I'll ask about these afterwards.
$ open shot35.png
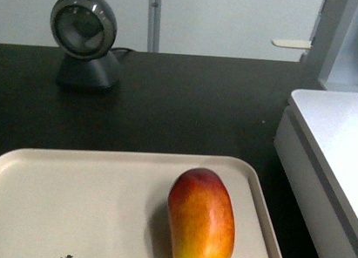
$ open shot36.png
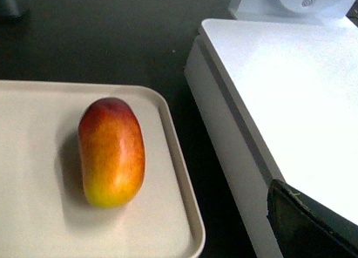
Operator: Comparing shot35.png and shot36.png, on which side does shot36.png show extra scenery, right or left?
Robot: Right.
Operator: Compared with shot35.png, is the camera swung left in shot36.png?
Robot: No.
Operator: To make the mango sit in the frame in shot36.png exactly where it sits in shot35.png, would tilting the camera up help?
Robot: Yes.
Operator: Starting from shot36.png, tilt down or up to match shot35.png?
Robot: Up.
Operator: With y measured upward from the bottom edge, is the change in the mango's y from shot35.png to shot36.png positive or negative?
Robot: Positive.
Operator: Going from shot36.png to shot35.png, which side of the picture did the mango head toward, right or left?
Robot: Right.
